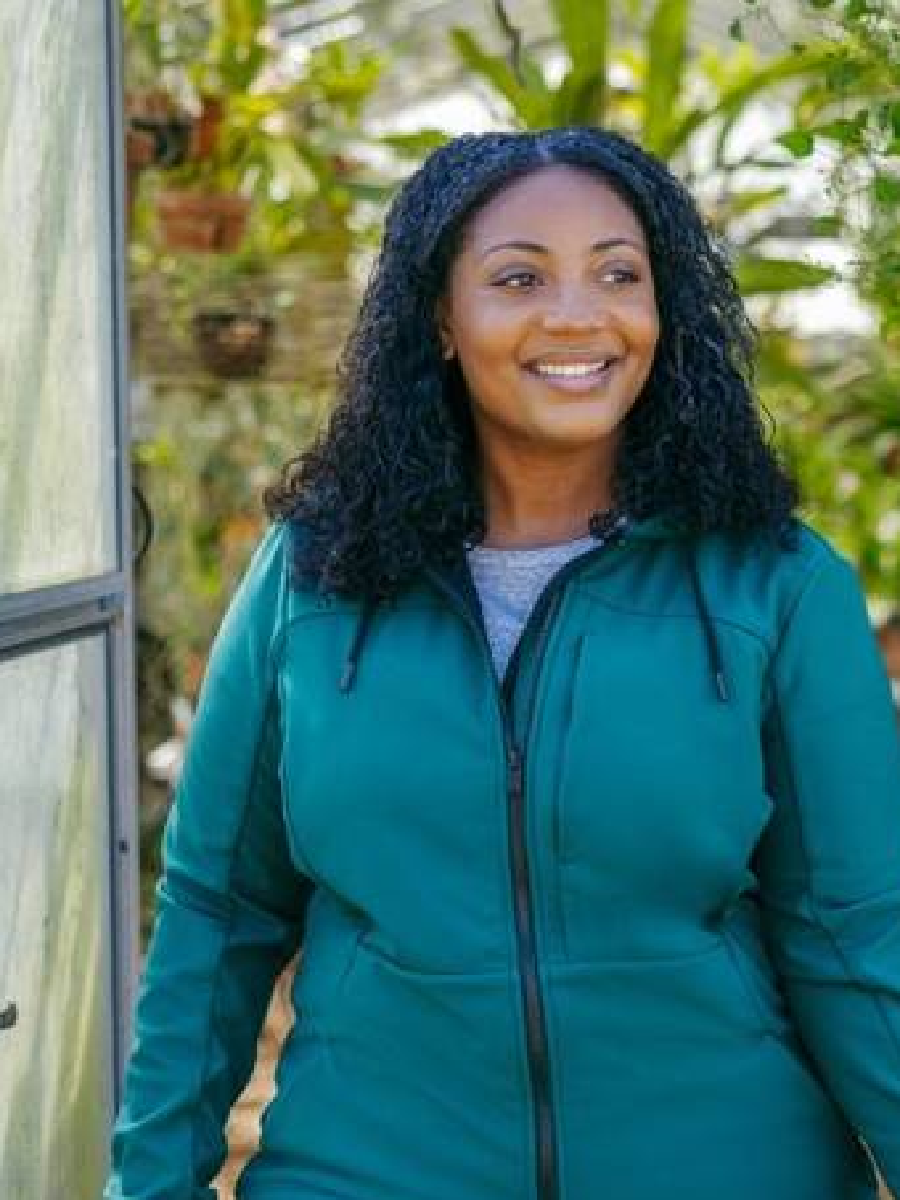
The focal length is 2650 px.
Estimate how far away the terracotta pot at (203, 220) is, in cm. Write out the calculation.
Edge pixels: (156, 216), (250, 216)
Real size ≈ 22.3 cm
Apparent size = 250 - 156 = 94 px
Distance from the camera = focal length · real size / apparent size = 2650 · 22.3 / 94 = 628.7 cm
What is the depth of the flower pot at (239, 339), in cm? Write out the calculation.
Edge pixels: (194, 339), (275, 339)
Real size ≈ 19.0 cm
Apparent size = 275 - 194 = 81 px
Distance from the camera = focal length · real size / apparent size = 2650 · 19.0 / 81 = 621.6 cm
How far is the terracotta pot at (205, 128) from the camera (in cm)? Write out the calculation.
Edge pixels: (214, 95), (198, 161)
Real size ≈ 16.5 cm
Apparent size = √((214 - 198)² + (161 - 95)²) = 68 px
Distance from the camera = focal length · real size / apparent size = 2650 · 16.5 / 68 = 643.0 cm
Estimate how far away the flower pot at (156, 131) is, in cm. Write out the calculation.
Edge pixels: (159, 90), (159, 168)
Real size ≈ 18.2 cm
Apparent size = 168 - 90 = 78 px
Distance from the camera = focal length · real size / apparent size = 2650 · 18.2 / 78 = 618.3 cm
